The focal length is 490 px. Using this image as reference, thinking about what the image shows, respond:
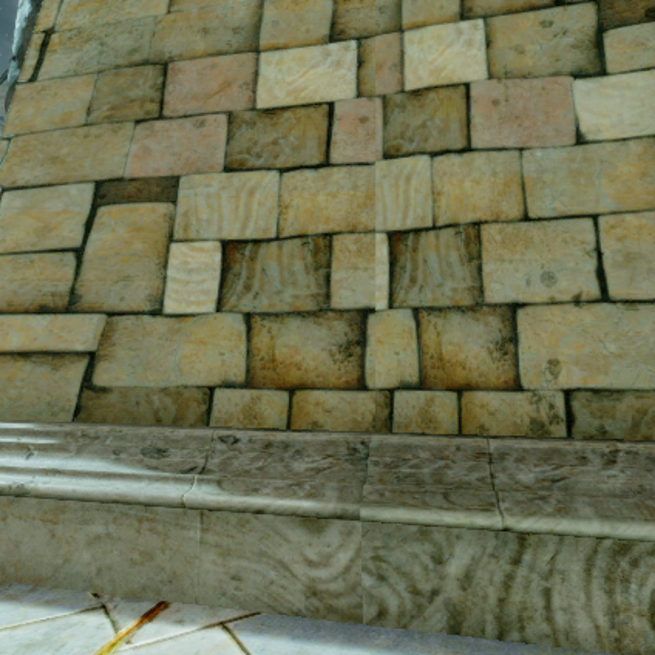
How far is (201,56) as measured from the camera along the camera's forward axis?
238 cm

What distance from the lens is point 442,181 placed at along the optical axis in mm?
1978

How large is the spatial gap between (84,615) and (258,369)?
3.04 ft

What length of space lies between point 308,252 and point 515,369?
93 centimetres

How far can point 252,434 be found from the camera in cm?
184

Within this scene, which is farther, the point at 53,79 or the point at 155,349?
the point at 53,79

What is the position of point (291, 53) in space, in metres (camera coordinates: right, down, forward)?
(-0.18, -1.33, 2.26)

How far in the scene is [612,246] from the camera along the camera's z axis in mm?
1787

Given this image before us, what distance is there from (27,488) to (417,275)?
62.6 inches

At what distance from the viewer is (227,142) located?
2.25 metres

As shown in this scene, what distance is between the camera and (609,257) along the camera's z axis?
1.78 metres

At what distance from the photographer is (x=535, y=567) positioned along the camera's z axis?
1.43 meters

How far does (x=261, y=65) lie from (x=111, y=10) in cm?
105

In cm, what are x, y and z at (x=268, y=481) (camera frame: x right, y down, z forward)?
(-19, 49, 166)

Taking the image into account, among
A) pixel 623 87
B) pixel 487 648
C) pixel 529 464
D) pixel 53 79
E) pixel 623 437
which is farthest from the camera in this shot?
pixel 53 79

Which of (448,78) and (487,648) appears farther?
(448,78)

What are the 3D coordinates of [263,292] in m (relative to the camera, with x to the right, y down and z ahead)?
(-0.27, -0.16, 2.07)

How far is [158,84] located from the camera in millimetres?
2409

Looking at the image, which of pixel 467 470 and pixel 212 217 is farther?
pixel 212 217

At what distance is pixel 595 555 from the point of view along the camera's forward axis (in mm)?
1398

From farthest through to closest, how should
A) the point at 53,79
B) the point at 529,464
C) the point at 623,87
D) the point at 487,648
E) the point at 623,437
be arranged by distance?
the point at 53,79 > the point at 623,87 > the point at 623,437 > the point at 529,464 > the point at 487,648

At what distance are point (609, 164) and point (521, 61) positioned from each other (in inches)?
23.2

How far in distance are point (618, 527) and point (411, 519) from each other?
0.54 m
